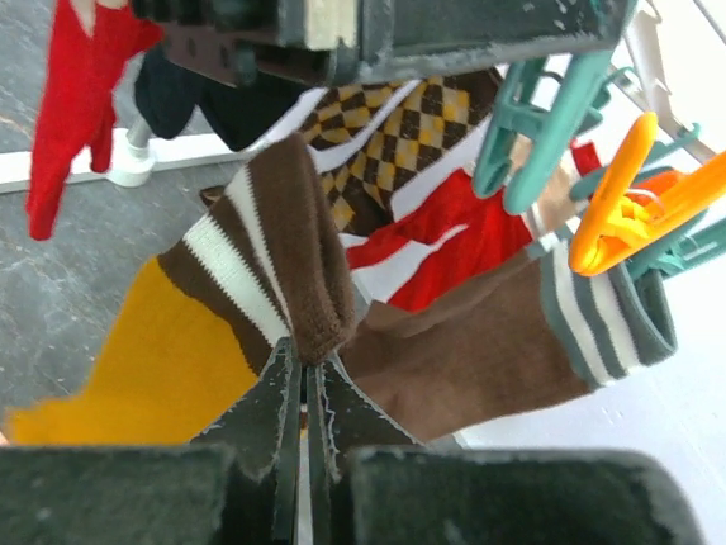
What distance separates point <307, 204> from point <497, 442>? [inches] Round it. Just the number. 25
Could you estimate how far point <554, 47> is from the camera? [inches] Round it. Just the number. 5
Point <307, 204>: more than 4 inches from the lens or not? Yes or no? yes
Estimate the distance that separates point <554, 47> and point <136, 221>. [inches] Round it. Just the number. 20
